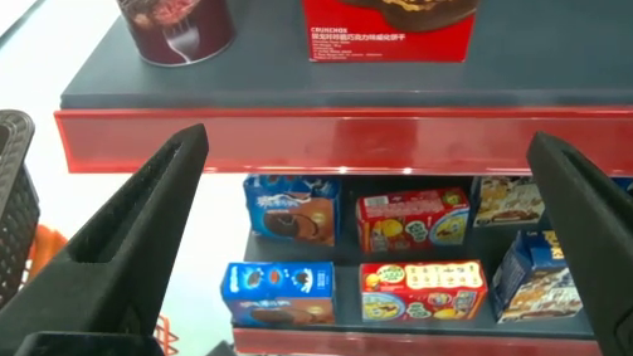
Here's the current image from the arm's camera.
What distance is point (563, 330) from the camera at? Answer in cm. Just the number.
51.8

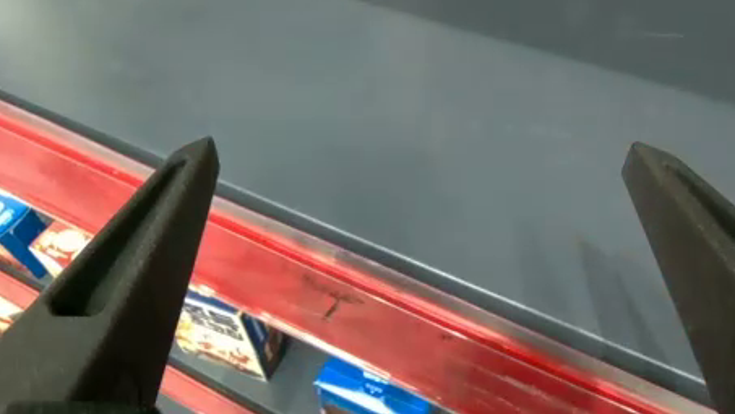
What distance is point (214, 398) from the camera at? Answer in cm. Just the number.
58.4

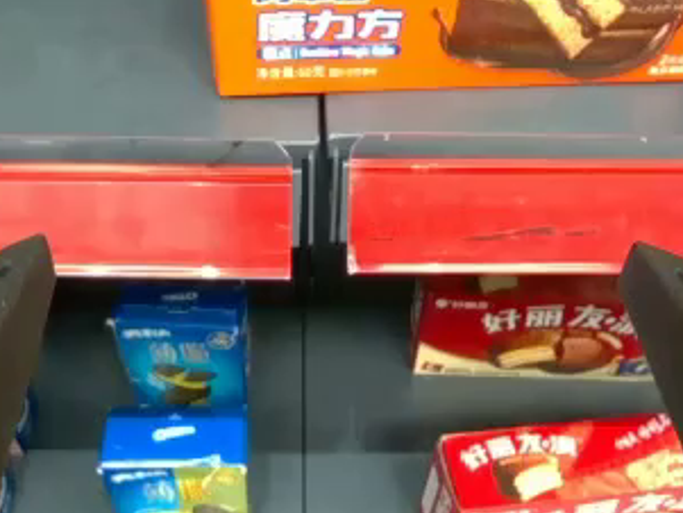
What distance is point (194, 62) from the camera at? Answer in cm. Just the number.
28.4

